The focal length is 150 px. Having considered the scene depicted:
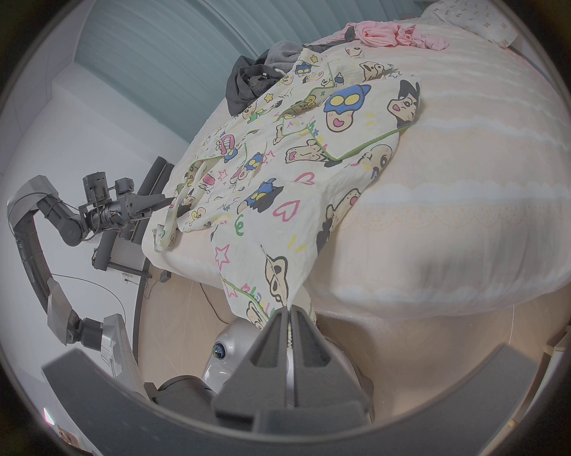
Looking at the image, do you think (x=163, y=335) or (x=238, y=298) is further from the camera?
(x=163, y=335)

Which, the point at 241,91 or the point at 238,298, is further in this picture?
the point at 241,91

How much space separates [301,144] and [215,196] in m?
0.165

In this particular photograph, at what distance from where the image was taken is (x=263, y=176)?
0.173m

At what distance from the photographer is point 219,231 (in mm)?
167

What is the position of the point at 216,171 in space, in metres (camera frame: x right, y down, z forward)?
(-0.125, -0.104, 0.257)

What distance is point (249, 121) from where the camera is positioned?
0.953ft

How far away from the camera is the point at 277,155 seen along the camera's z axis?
0.176 meters

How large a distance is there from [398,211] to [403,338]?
493 mm

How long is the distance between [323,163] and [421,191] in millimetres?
87

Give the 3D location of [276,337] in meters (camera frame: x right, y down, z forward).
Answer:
(-0.004, 0.049, 0.061)

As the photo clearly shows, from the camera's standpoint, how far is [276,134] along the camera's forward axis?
20.0 cm

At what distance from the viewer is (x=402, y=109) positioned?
0.315 ft

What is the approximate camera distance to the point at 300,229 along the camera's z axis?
0.103 metres

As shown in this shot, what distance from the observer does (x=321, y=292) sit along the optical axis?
12.5 centimetres

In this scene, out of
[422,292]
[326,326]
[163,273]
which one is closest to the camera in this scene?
[422,292]

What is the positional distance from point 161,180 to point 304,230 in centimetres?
245.3

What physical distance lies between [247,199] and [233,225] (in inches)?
1.27

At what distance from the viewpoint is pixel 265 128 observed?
214 millimetres

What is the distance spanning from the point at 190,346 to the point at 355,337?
1.017m

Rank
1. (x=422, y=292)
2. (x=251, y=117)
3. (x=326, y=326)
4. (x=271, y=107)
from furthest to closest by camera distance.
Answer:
(x=326, y=326) > (x=251, y=117) > (x=271, y=107) > (x=422, y=292)

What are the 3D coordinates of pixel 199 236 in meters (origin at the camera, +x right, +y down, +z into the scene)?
(-0.141, 0.014, 0.234)

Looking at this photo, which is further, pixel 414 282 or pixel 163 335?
pixel 163 335
